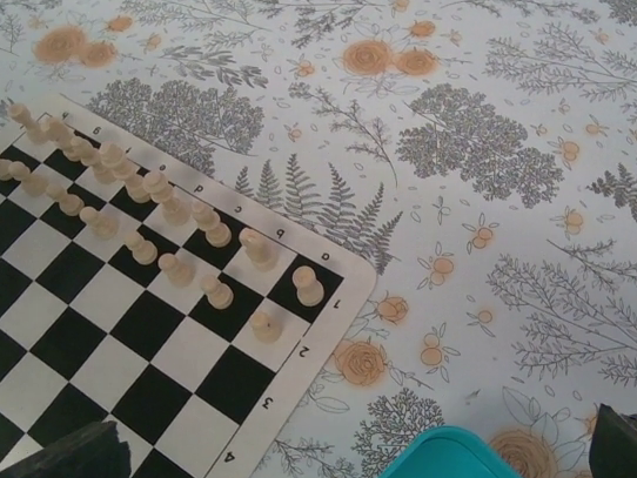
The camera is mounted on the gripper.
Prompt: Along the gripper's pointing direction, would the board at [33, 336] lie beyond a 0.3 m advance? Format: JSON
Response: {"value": false}

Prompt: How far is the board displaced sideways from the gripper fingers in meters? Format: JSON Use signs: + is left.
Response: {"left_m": 0.224}

